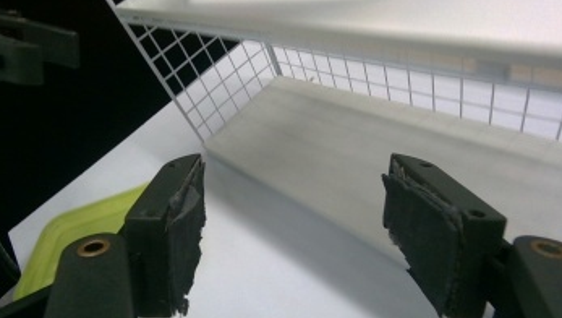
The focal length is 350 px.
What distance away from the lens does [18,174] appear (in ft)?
3.19

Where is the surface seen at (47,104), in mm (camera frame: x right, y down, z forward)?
(-637, -148, 928)

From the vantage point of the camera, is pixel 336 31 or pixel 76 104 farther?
pixel 76 104

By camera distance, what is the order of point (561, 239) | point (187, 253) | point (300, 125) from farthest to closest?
point (300, 125) → point (561, 239) → point (187, 253)

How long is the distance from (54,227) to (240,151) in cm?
22.8

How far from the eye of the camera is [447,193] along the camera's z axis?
0.265 feet

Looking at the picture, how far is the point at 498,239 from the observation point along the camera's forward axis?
7.2cm

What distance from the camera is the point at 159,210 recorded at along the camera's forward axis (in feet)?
0.23

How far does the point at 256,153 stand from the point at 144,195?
0.33 metres

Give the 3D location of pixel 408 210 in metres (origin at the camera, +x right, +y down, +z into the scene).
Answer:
(0.033, 0.013, 0.092)

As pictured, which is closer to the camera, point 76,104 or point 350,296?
point 350,296

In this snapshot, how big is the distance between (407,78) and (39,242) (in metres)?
0.45

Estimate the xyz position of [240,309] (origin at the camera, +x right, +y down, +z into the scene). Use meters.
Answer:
(-0.035, 0.129, 0.300)

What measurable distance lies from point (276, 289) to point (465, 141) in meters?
0.21

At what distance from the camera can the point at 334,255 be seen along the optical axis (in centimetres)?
30.5

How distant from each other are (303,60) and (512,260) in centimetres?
48.0

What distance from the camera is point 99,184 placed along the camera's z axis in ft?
1.64

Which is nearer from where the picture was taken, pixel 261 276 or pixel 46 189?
pixel 261 276

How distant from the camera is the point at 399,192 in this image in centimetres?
9.7

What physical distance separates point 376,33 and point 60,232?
387 millimetres

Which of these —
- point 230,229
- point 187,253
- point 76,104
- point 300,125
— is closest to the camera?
point 187,253

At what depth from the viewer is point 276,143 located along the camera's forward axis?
0.41m

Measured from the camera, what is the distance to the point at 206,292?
32.1 centimetres
